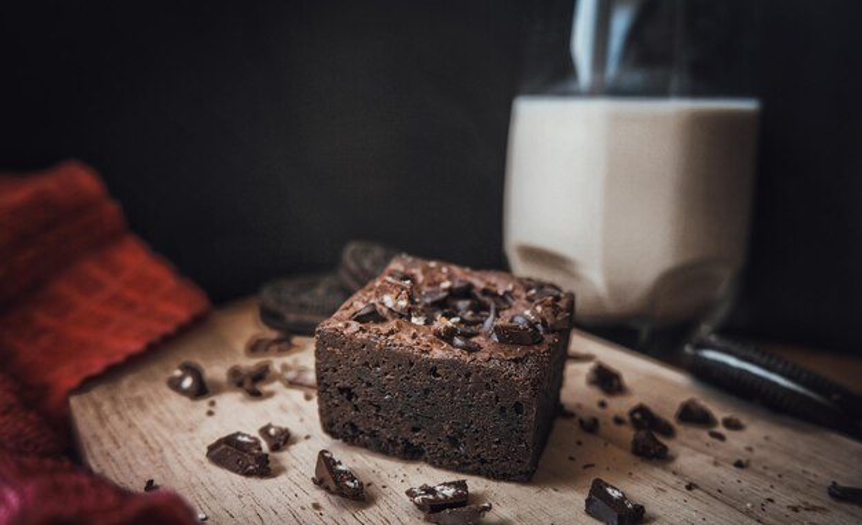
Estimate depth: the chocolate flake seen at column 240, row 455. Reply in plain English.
Estimated at 22.4 cm.
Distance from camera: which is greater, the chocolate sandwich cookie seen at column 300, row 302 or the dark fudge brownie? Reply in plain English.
The chocolate sandwich cookie is further away.
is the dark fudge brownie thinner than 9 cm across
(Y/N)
Y
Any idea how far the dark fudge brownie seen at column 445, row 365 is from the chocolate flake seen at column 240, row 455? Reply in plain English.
Just about 5.4 cm.
